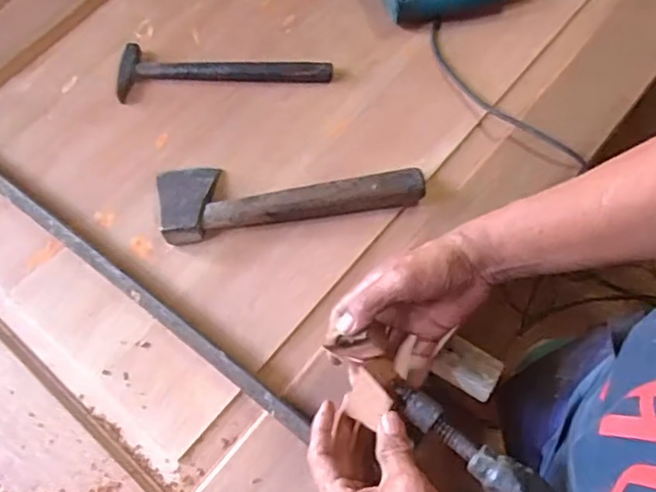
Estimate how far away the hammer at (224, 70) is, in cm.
81.4
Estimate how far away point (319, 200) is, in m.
0.704
